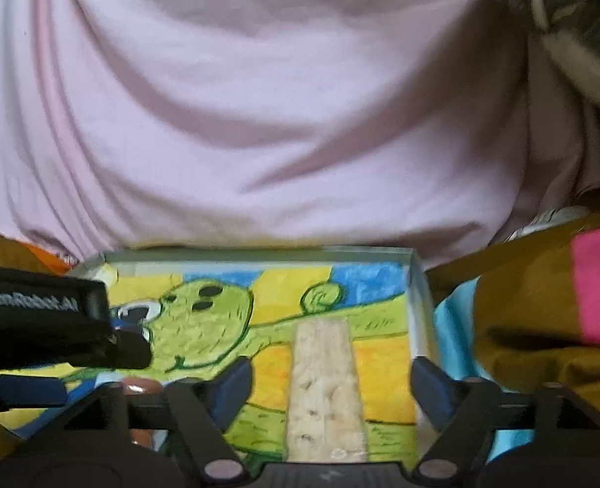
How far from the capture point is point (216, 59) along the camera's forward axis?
353 millimetres

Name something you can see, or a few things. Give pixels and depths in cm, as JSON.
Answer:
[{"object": "tray", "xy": [250, 256], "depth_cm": 34.8}, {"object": "pale puffed-grain bar", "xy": [326, 386], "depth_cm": 16.8}]

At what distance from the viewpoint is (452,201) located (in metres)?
0.32

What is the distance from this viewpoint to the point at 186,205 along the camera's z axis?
1.101 ft

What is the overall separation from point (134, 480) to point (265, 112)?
336mm

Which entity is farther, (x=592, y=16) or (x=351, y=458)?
(x=592, y=16)

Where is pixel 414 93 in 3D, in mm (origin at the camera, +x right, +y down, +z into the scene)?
(110, -152, 331)

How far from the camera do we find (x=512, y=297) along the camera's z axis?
0.17 meters

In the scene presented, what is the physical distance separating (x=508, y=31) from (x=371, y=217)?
290 millimetres

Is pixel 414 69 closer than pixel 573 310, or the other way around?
pixel 573 310

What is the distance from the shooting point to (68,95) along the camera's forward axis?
14.19 inches

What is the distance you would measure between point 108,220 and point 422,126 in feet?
1.14

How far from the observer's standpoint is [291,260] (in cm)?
34.0

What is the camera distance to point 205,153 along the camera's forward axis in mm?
354

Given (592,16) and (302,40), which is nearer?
(592,16)

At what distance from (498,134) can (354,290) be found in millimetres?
230

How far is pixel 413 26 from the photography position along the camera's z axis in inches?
12.93

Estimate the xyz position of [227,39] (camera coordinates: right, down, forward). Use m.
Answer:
(-0.084, -0.227, 0.356)
